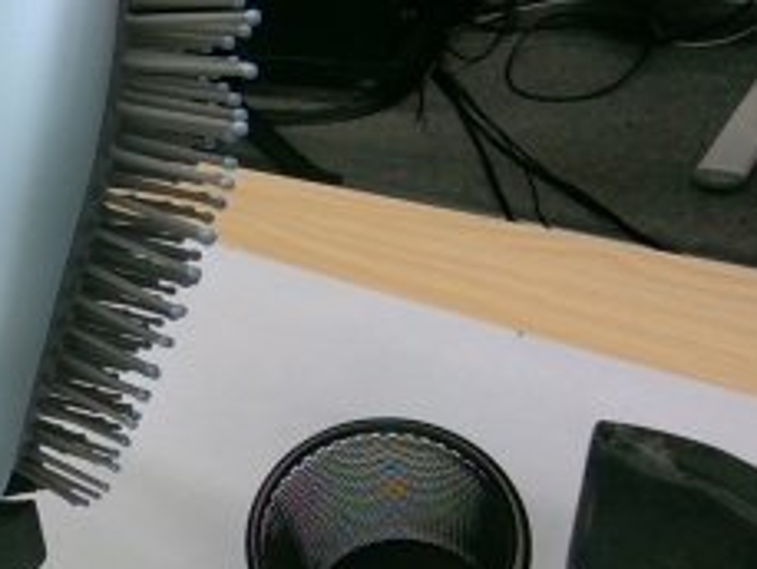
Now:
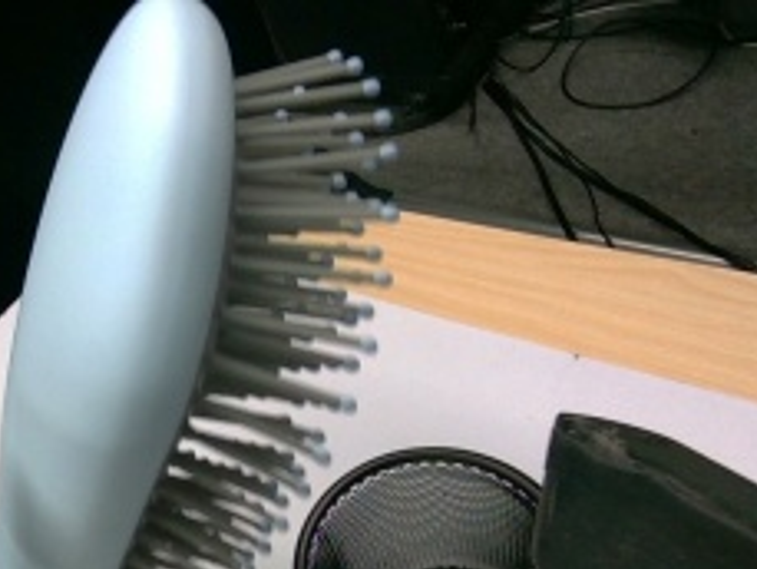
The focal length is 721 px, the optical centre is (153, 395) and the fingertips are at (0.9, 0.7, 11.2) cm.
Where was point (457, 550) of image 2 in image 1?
[407, 519]
